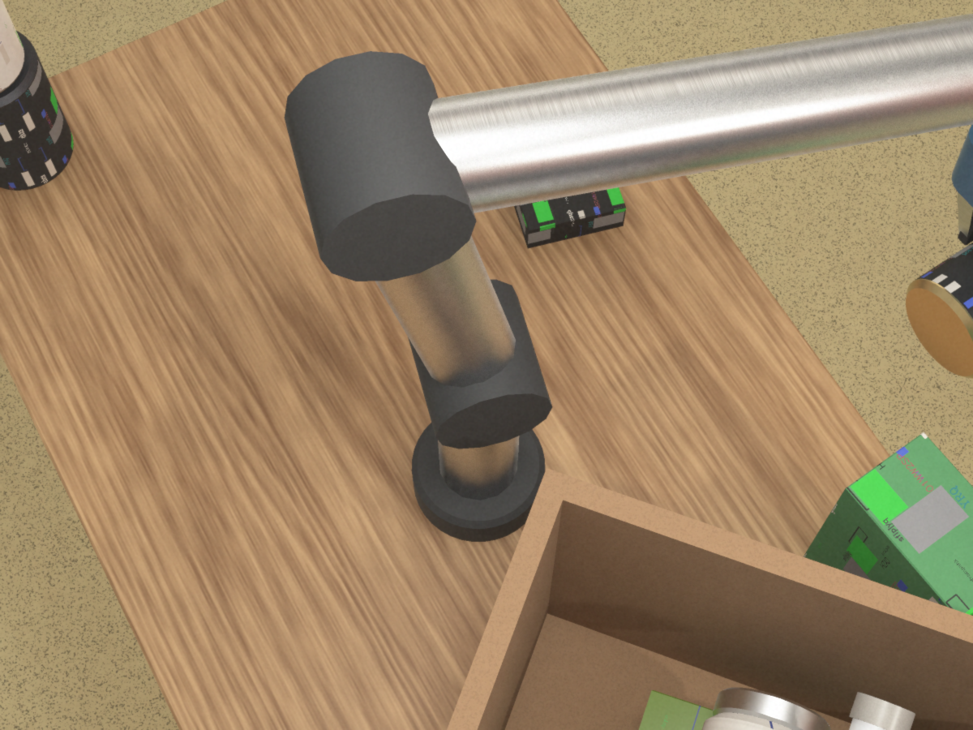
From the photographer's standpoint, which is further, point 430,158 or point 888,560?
point 888,560

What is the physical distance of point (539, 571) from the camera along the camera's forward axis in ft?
2.62

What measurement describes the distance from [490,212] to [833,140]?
0.46 metres

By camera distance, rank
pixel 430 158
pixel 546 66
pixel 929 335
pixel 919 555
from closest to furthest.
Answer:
pixel 430 158 < pixel 919 555 < pixel 929 335 < pixel 546 66

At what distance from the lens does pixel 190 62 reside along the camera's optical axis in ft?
3.87

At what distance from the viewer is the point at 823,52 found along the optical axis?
2.236ft

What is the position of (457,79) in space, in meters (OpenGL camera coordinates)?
(-0.022, 0.223, -1.174)

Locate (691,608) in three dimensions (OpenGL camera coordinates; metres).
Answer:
(0.119, -0.142, -0.874)

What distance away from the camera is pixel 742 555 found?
2.561 ft

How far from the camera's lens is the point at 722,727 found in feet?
2.72

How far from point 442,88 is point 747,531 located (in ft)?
1.37

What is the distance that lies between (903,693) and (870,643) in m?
0.07

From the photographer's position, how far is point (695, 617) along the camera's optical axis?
88.6 cm

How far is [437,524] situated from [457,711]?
0.27 m

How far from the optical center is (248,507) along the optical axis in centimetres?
102.4

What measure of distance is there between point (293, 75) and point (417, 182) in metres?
0.59

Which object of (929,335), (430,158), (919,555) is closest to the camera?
(430,158)

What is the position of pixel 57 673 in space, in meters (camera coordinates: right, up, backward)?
(-0.462, -0.332, -1.619)

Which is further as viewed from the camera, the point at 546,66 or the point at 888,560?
the point at 546,66

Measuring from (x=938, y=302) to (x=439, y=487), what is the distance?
340 millimetres

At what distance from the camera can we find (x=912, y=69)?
2.251 feet

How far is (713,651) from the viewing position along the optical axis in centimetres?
93.1
